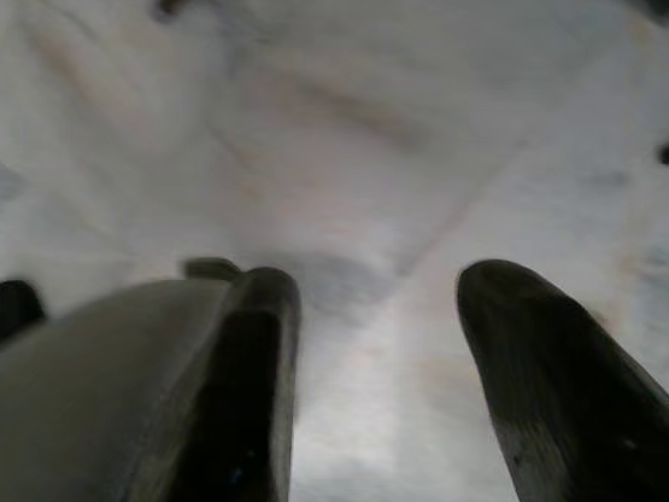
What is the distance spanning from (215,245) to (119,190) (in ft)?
0.459

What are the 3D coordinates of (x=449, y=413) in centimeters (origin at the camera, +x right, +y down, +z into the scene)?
(14.5, 20.5, 62.4)

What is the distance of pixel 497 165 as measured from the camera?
1.985 ft

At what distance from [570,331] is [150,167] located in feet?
2.002

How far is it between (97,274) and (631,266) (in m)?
0.682

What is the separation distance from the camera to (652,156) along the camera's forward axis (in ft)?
2.021

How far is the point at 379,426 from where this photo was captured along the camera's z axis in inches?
24.54

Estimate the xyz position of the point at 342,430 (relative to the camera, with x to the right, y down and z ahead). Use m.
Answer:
(0.010, 0.228, 0.622)

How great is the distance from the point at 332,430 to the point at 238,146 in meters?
0.378

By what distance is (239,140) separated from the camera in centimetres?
60.8

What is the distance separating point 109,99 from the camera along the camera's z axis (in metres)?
0.605

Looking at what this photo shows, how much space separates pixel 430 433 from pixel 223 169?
1.393 ft

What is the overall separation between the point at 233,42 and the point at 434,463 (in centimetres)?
58.9

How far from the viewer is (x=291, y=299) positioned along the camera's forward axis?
0.290ft

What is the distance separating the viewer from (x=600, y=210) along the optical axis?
63.4 centimetres

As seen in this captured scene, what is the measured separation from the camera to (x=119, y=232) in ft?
1.993

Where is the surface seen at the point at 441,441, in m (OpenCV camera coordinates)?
(0.136, 0.241, 0.625)

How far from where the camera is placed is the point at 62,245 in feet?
1.984
